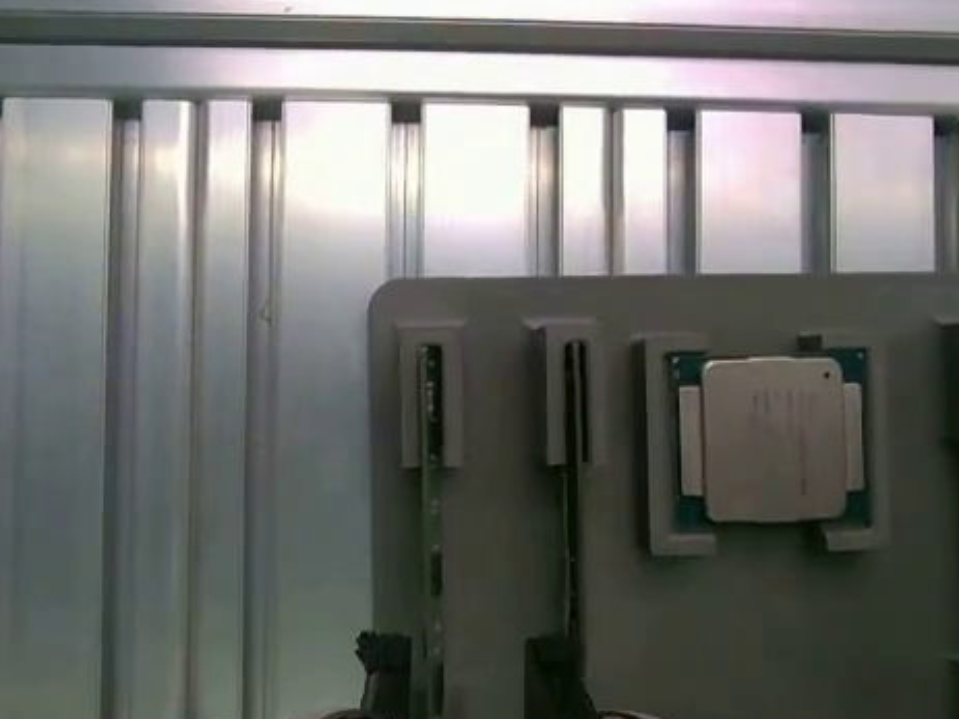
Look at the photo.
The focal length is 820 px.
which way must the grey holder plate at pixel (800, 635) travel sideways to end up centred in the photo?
left
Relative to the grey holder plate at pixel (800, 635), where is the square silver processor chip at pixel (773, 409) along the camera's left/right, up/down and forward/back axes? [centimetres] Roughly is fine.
left 1, up 6, back 1
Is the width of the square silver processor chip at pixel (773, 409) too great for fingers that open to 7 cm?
No
